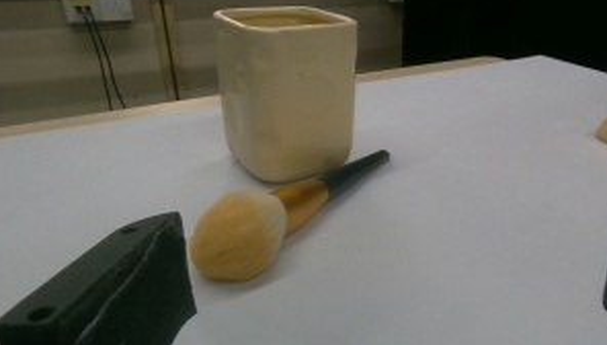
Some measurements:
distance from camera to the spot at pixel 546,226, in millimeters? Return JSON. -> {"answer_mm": 273}
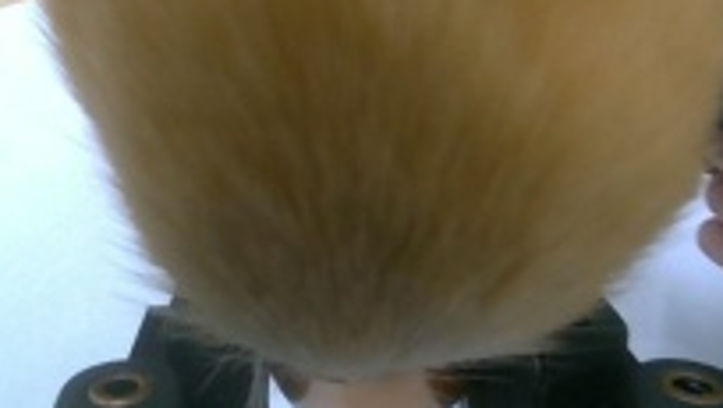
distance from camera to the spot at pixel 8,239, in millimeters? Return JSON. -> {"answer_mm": 304}
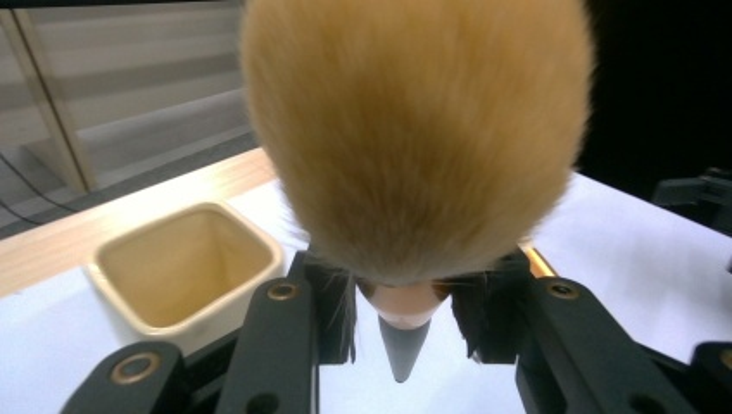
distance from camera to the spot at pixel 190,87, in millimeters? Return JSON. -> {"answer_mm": 1501}
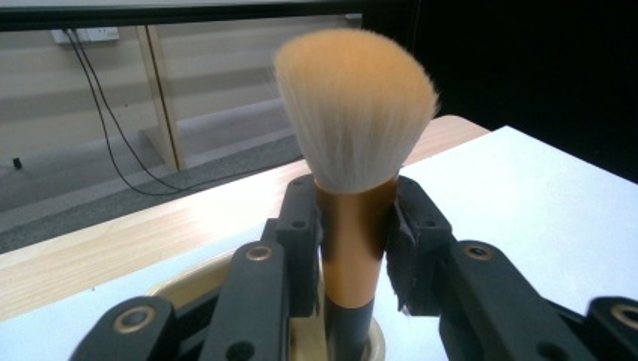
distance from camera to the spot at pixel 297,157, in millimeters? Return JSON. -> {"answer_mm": 1693}
